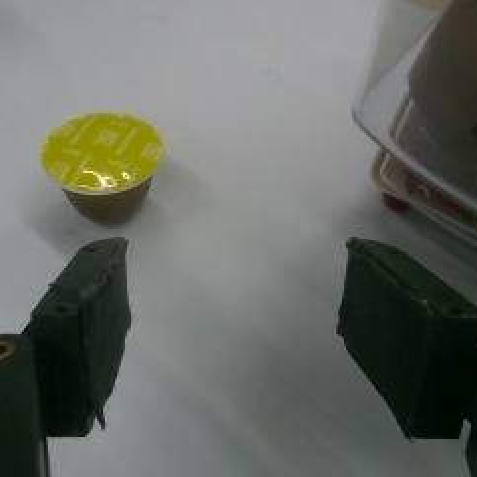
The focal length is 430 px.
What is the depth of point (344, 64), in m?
0.31
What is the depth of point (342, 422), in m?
0.16
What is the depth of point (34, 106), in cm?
26.5
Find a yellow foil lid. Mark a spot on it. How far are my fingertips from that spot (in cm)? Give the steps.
Where the fingertips would meet: pixel (229, 271), depth ≈ 11.2 cm
Yellow foil lid: pixel (102, 154), depth ≈ 18.6 cm
Forward = object depth − fingertip depth = 18.6 − 11.2 = 7.4 cm
Right of the fingertips ≈ -4.9 cm
Down from the fingertips ≈ -4.5 cm
Straight-line distance = √(forward² + right² + down²) = √(7.4² + (-4.9)² + (-4.5)²) = 10.0 cm
